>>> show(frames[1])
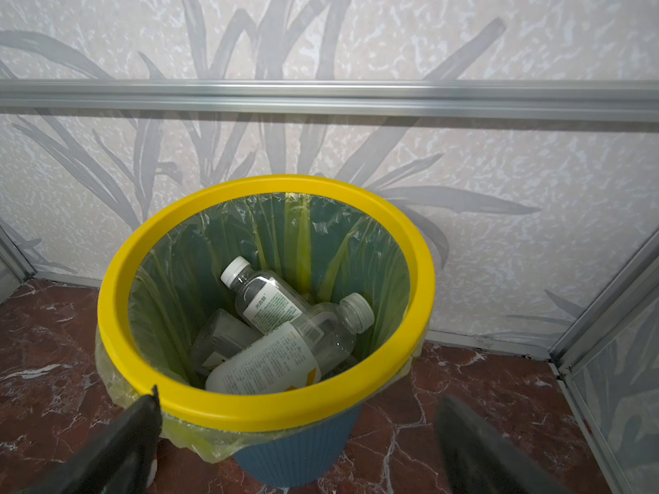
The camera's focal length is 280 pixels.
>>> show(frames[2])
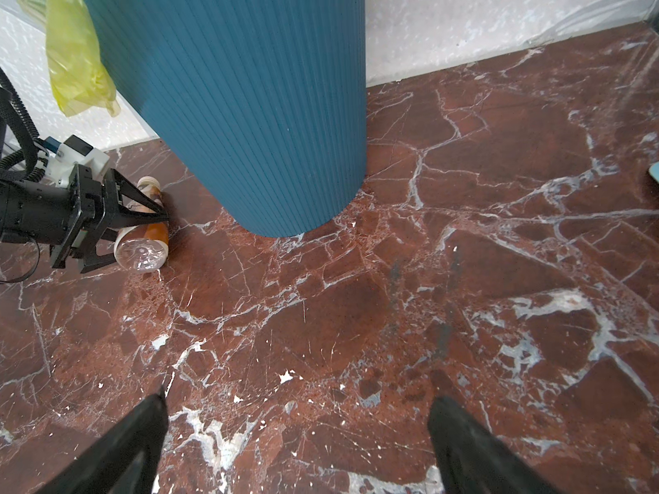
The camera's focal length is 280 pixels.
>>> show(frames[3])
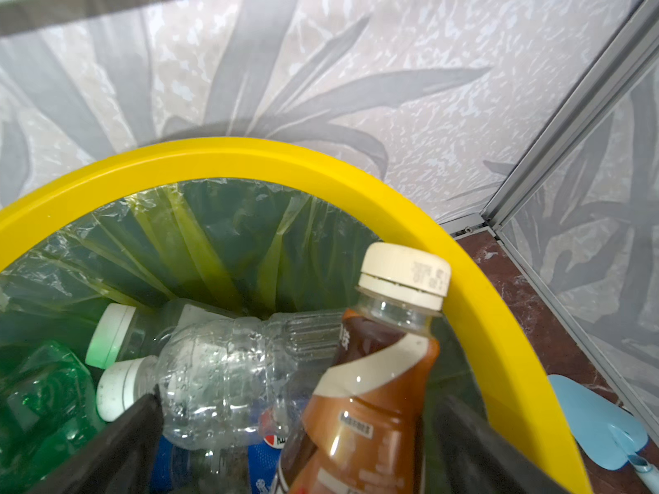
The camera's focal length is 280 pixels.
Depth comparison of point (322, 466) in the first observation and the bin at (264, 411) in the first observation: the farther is point (322, 466) in the first observation.
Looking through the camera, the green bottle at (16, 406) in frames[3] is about 112 mm away.
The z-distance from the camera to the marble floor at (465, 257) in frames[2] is 278 mm.
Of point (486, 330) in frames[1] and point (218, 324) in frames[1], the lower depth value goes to point (218, 324) in frames[1].
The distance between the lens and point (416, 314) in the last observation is 104 mm.
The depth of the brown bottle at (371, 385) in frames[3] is 98 mm.
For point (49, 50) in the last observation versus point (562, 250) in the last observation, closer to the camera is point (49, 50) in the last observation.
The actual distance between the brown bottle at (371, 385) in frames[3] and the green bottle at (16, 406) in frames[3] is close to 164 mm.
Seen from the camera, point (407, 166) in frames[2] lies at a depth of 347 mm.
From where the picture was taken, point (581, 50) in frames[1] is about 317 mm away.
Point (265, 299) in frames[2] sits 294 mm from the camera.
